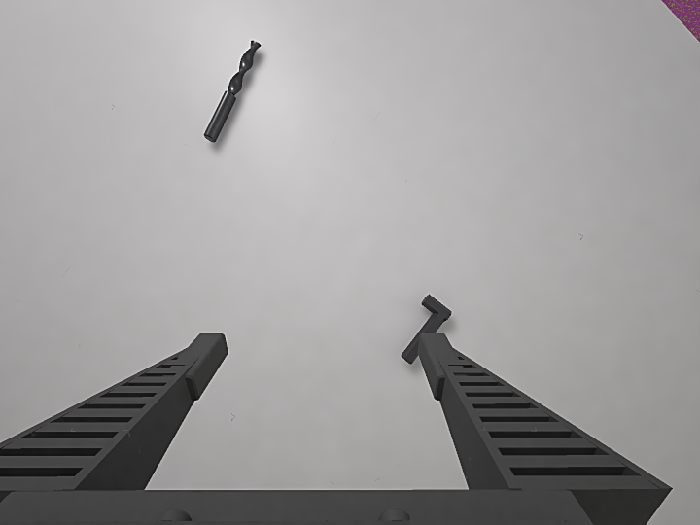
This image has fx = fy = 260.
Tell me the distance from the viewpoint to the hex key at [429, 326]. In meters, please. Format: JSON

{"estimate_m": 0.178}

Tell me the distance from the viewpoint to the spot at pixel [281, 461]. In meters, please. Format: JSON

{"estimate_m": 0.178}

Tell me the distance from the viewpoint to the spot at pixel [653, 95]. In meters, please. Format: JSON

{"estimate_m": 0.202}

